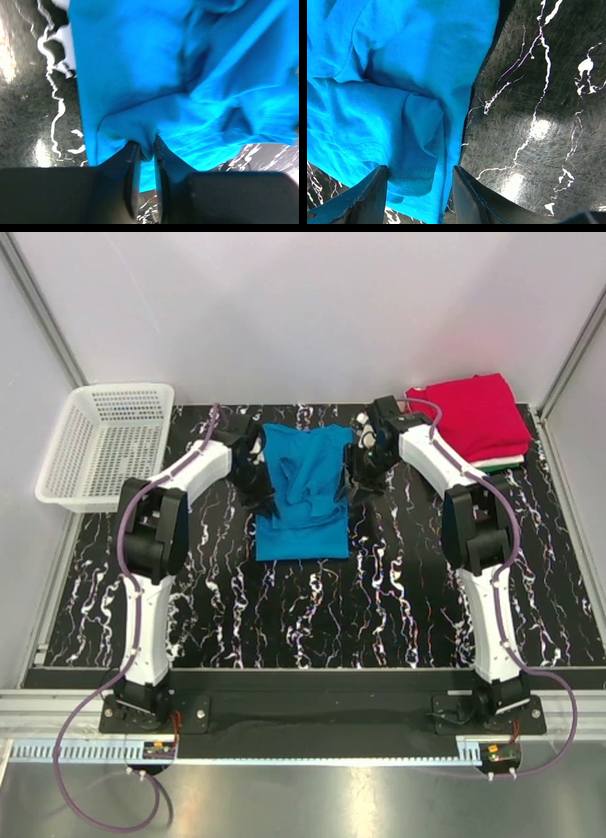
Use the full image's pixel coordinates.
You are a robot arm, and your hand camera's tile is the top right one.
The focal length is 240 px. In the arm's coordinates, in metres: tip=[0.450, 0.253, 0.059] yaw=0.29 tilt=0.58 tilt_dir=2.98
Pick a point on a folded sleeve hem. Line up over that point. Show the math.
Folded sleeve hem: at (418, 167)
Going straight down, the gripper lands at: (429, 157)
Gap right in the image ~ -0.004 m
Gap up in the image ~ -0.004 m
Image right, in the arm's axes = (cos(yaw), sin(yaw)) = (cos(0.29), sin(0.29)) = (0.958, 0.286)
Image up, in the arm's axes = (-sin(yaw), cos(yaw)) = (-0.286, 0.958)
Move = gap right * image right + gap up * image up = -0.004 * (0.958, 0.286) + (-0.004) * (-0.286, 0.958) = (-0.003, -0.005) m
Target = tip + move = (0.450, 0.253) + (-0.003, -0.005) = (0.447, 0.248) m
Distance to move = sqrt((-0.003)**2 + (-0.005)**2) = 0.006 m
Lined up to begin with (within 0.02 m)? 0.006 < 0.02, so yes
